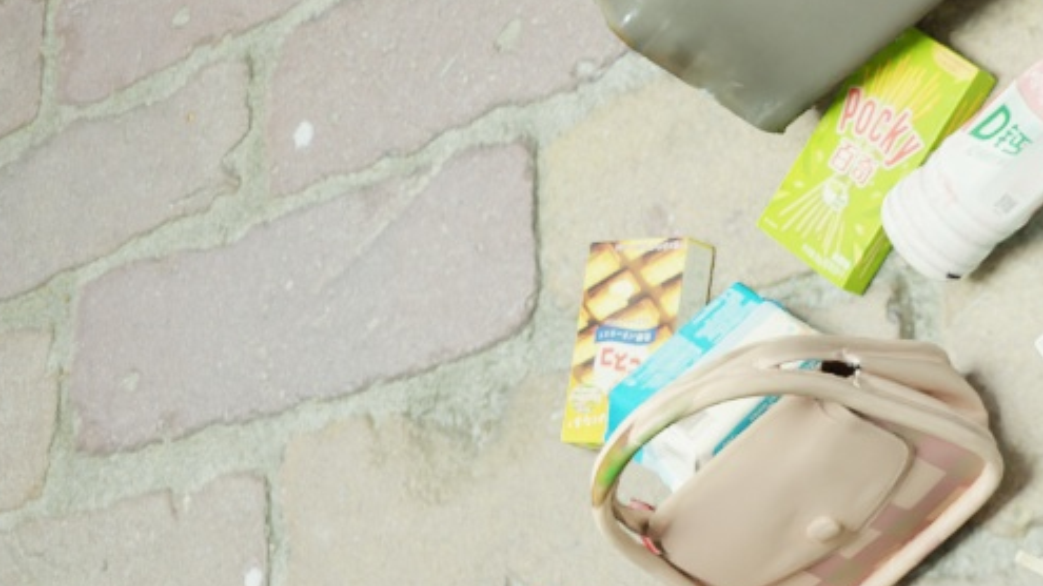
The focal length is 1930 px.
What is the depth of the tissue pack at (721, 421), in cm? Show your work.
Endpoints: (631, 463), (794, 315)
True span ≈ 13.4 cm
Apparent span = √((794 − 631)² + (463 − 315)²) = 220 px
Distance from the camera = focal length × true span / apparent span = 1930 × 13.4 / 220 = 117.6 cm
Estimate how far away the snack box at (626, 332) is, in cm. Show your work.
Endpoints: (624, 239), (592, 450)
True span ≈ 14.0 cm
Apparent span = √((624 − 592)² + (450 − 239)²) = 213 px
Distance from the camera = focal length × true span / apparent span = 1930 × 14.0 / 213 = 126.9 cm
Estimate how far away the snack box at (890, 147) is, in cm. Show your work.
Endpoints: (946, 45), (807, 266)
True span ≈ 16.1 cm
Apparent span = √((946 − 807)² + (266 − 45)²) = 261 px
Distance from the camera = focal length × true span / apparent span = 1930 × 16.1 / 261 = 119.1 cm
